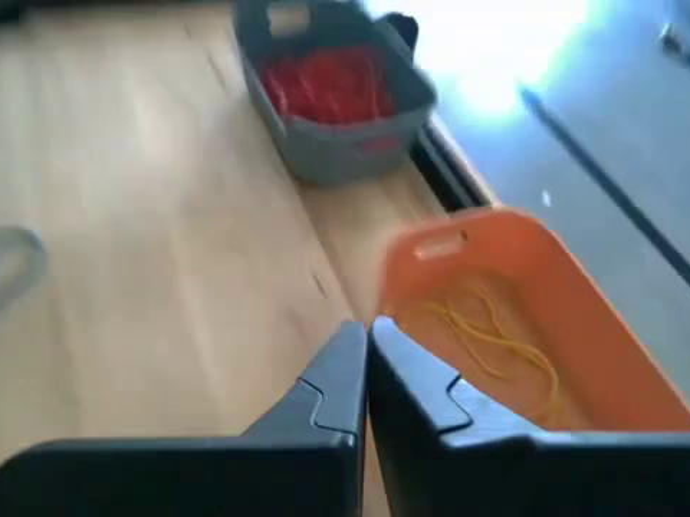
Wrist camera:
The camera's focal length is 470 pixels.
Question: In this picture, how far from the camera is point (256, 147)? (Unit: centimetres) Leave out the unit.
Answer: 33.9

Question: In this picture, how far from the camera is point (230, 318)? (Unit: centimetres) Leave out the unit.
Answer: 26.0

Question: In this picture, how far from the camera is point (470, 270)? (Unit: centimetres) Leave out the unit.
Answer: 28.4

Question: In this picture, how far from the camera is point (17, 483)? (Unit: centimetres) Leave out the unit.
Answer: 3.3

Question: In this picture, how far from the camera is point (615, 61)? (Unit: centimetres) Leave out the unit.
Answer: 224.3

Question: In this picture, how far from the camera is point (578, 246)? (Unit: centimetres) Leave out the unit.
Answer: 151.9

